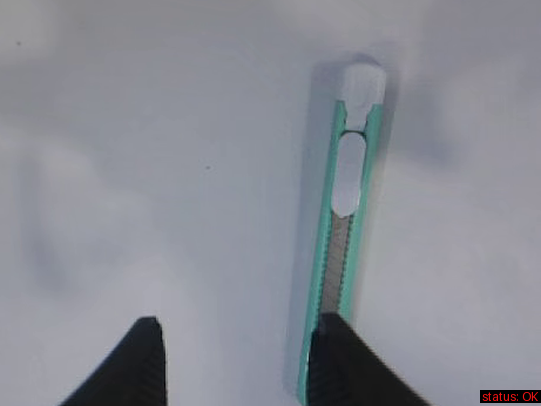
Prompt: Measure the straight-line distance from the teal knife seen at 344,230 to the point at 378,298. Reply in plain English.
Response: They're about 3.1 cm apart.

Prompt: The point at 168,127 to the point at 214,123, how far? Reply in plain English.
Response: Just about 1.8 cm.

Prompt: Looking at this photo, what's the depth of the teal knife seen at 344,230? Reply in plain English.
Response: That's 19.9 cm.

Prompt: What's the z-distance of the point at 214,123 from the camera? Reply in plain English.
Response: Close to 20.8 cm.

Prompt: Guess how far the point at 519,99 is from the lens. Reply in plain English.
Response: 19.1 cm.

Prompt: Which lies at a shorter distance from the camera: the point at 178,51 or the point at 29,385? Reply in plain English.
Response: The point at 178,51, it seems.

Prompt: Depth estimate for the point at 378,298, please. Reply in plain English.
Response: The point at 378,298 sits about 21.0 cm away.

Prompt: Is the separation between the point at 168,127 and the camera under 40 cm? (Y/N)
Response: Y.

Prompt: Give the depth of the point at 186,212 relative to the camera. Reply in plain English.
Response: Roughly 21.5 cm.

